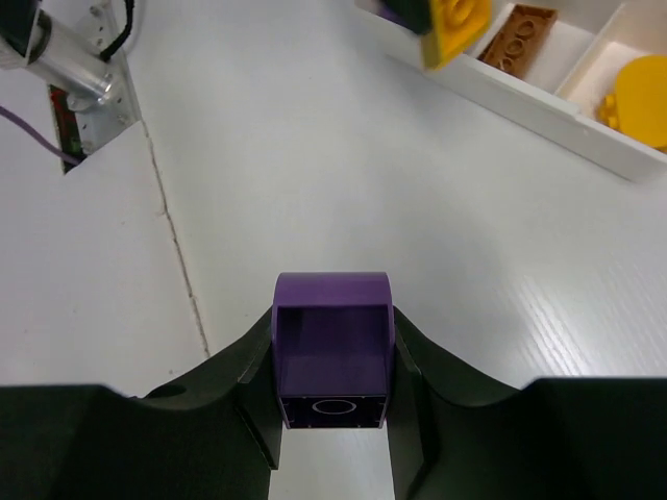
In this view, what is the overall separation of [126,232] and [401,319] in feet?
1.35

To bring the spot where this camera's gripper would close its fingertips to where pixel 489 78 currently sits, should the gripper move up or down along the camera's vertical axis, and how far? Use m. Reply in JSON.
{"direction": "up", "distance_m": 0.142}

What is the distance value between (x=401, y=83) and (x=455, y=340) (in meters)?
0.22

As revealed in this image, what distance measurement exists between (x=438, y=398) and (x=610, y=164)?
0.29 meters

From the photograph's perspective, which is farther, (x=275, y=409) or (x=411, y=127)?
(x=411, y=127)

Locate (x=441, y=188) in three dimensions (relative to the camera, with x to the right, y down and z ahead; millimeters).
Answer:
(81, -54, 332)

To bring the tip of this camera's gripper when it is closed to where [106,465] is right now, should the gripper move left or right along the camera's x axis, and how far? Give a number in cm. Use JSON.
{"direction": "left", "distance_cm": 1.9}

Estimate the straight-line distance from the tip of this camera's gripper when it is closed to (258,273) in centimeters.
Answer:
24.3

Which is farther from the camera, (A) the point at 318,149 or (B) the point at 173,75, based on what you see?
(B) the point at 173,75

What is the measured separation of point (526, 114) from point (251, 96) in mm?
266

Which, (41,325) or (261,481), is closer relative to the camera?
(261,481)

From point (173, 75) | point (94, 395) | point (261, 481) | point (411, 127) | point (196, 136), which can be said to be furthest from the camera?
point (173, 75)

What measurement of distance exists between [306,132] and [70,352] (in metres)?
0.35

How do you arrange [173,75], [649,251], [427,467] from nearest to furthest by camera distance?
[427,467], [649,251], [173,75]

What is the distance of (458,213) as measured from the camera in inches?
12.74

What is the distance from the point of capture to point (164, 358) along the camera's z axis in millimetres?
400

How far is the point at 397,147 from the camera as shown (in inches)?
13.85

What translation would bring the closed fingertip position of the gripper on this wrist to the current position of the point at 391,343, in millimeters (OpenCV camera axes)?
(16, 2, -40)

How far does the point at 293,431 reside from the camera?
343mm

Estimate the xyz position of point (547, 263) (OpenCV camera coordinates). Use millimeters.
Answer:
(149, 6, 295)

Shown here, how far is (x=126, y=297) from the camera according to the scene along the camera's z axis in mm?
430

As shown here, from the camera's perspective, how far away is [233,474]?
0.07 m

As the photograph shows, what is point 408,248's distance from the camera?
334 mm

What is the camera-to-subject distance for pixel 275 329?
11.2 cm

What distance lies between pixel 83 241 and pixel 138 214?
0.08 meters

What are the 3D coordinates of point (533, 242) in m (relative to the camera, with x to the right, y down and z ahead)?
(0.141, -0.010, 0.301)

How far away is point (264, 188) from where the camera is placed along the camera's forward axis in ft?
1.29
